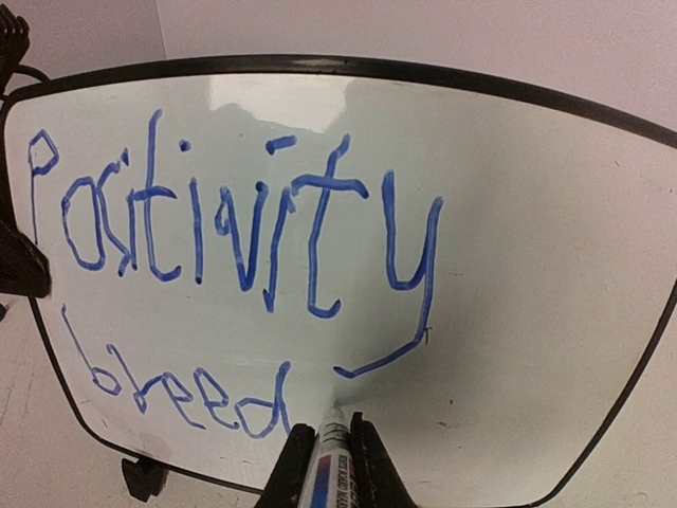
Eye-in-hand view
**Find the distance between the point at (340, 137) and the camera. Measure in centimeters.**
10.5

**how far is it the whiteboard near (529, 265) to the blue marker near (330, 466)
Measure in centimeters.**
9.0

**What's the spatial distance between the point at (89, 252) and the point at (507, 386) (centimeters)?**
18.6

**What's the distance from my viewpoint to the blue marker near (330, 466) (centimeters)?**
7.1

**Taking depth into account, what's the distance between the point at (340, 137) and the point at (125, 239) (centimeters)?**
9.3

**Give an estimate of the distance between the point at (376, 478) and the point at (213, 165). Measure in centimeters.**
10.2

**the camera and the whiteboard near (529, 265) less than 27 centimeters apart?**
Yes.

